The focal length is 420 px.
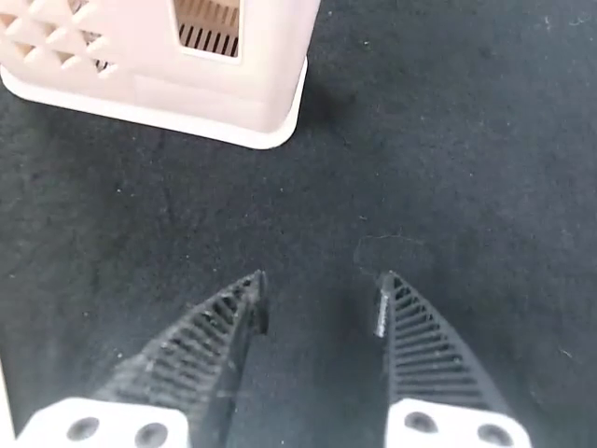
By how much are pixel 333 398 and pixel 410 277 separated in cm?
6.2

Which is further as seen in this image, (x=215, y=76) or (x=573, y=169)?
(x=573, y=169)

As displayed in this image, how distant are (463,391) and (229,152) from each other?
0.149 m

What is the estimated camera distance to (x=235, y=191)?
19.7 centimetres

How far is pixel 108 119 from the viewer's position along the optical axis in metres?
0.202

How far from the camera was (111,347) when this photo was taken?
0.554ft

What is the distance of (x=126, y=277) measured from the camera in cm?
17.8

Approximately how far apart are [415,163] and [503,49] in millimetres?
97

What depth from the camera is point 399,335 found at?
0.106 metres

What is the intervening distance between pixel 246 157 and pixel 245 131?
12mm

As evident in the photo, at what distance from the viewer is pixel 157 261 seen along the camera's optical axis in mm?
182

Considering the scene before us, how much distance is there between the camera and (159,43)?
15.5 centimetres

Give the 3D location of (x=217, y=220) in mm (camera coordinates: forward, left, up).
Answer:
(191, 34, -1)

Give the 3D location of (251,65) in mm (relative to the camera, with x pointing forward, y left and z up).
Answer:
(158, 16, 57)

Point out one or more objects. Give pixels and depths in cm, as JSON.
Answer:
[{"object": "basket", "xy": [187, 76], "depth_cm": 17.0}]

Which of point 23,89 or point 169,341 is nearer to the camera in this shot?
point 169,341

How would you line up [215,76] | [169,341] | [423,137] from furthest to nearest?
[423,137] → [215,76] → [169,341]

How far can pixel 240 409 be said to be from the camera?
0.167 m
